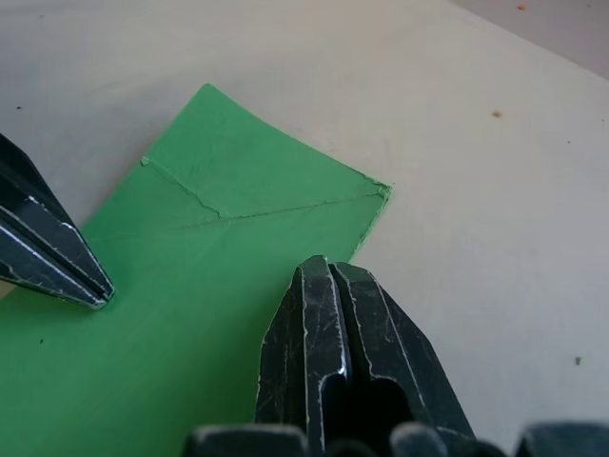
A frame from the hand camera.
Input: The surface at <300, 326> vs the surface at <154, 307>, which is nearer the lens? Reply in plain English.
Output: The surface at <300, 326>, it seems.
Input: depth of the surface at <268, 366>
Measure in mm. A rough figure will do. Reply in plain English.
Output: Around 63 mm.
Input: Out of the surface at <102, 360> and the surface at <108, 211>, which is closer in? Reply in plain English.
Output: The surface at <102, 360>, it seems.
